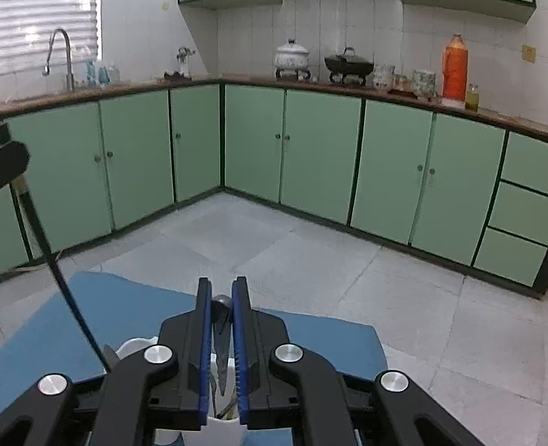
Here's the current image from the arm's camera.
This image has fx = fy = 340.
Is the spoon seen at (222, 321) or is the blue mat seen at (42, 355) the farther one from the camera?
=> the blue mat
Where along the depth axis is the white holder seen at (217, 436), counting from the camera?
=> 28.7 cm
